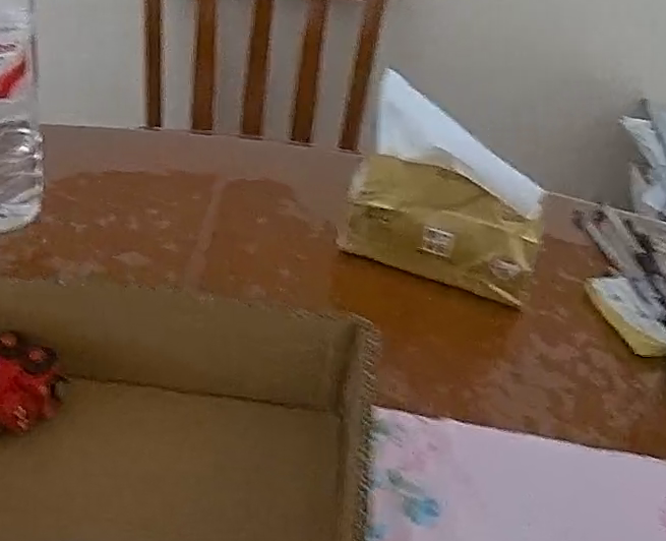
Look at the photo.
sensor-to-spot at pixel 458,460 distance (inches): 15.3
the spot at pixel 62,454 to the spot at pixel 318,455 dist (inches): 4.9
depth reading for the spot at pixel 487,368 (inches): 18.0
